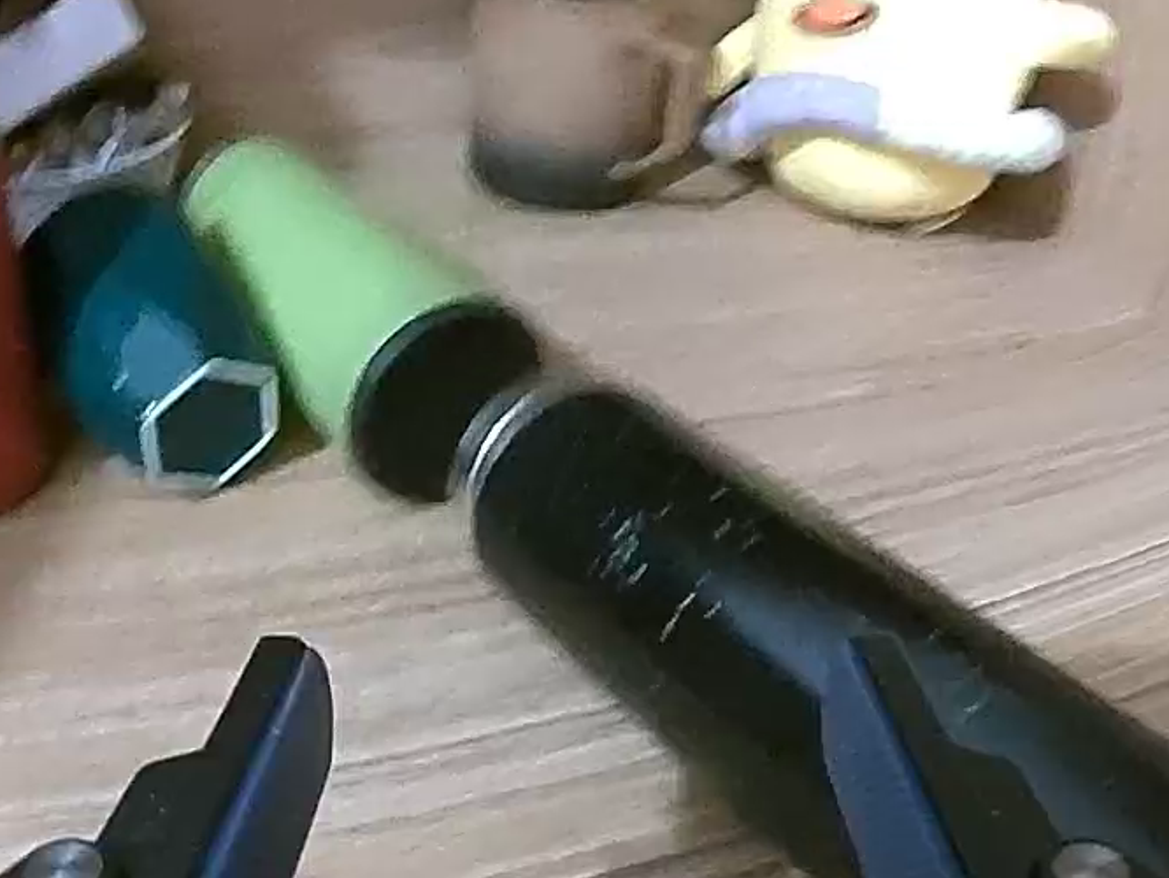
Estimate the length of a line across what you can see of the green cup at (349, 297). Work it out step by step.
Actual size ≈ 5.6 cm
Endpoints: (284, 377), (400, 237)
Size in pixels = √((400 − 284)² + (377 − 237)²) = 182 px
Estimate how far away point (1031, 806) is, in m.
0.086
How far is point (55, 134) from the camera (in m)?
0.400
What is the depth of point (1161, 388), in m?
0.409
